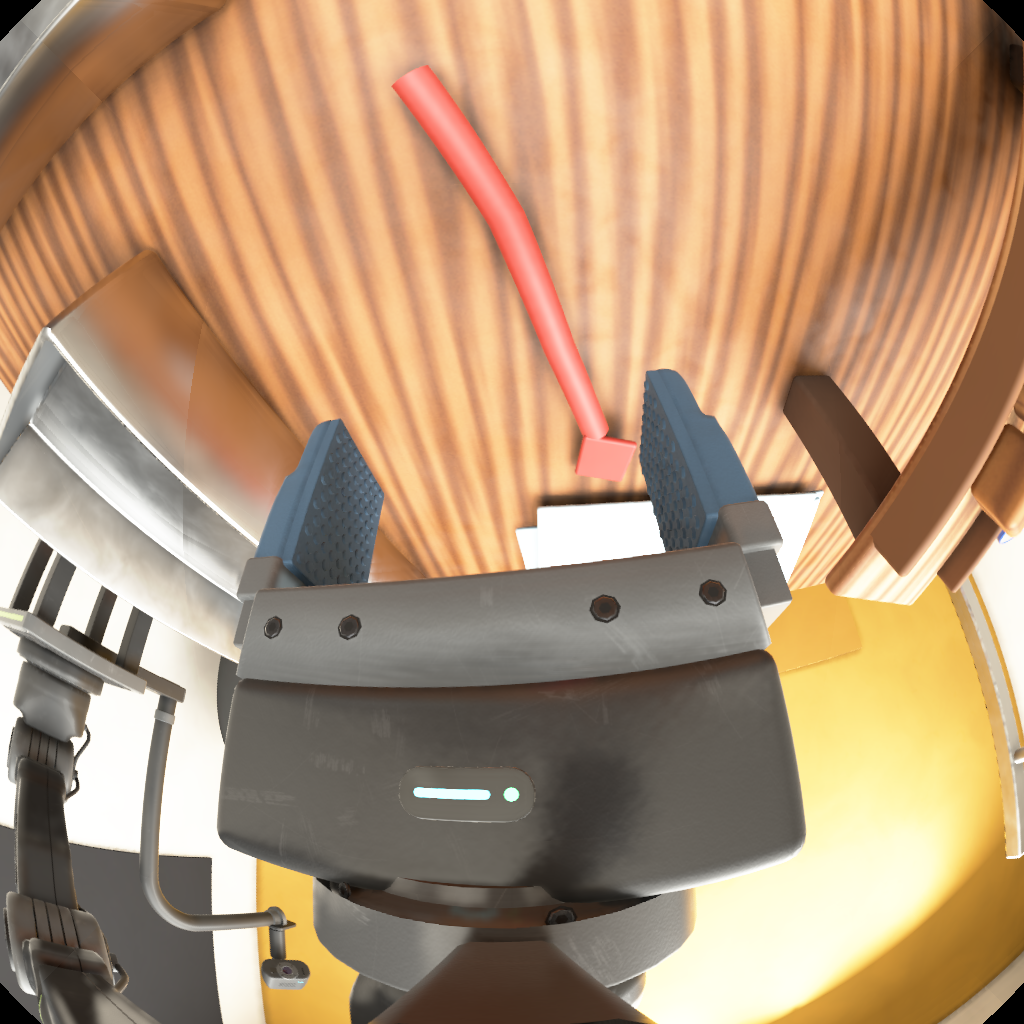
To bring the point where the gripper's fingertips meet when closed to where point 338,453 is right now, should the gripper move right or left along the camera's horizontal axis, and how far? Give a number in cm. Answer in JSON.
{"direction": "left", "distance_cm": 4.6}

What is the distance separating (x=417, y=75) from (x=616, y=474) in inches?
10.26

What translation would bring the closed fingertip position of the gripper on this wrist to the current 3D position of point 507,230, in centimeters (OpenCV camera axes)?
(0.3, -10.0, 2.5)

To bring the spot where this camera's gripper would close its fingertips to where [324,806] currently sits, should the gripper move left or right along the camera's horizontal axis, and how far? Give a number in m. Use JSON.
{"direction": "left", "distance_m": 0.024}

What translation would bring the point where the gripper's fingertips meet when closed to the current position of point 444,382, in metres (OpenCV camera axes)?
(-0.036, -0.054, 0.111)

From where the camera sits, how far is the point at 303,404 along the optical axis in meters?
0.25

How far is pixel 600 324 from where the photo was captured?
0.21 meters

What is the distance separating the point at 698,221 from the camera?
0.16 metres

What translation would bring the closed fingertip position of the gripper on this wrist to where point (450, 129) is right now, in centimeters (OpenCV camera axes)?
(-2.0, -12.8, -1.3)

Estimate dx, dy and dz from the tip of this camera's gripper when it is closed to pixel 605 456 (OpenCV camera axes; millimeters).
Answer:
(66, -13, 140)

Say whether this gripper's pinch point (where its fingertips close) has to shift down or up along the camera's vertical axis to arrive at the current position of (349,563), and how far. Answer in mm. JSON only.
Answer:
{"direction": "down", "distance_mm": 38}

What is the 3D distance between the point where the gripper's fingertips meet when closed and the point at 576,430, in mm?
156

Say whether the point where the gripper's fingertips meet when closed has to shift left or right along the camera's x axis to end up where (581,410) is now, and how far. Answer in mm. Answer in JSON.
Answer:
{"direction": "right", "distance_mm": 45}

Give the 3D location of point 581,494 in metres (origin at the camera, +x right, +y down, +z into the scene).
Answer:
(0.055, -0.014, 0.327)

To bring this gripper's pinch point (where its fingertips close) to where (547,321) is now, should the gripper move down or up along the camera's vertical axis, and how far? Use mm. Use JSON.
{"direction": "up", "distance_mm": 71}

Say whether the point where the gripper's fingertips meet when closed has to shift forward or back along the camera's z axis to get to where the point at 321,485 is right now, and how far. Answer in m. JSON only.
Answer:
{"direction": "back", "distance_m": 0.024}

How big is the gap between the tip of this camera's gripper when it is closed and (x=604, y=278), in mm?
125

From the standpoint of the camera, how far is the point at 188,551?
1.221 ft
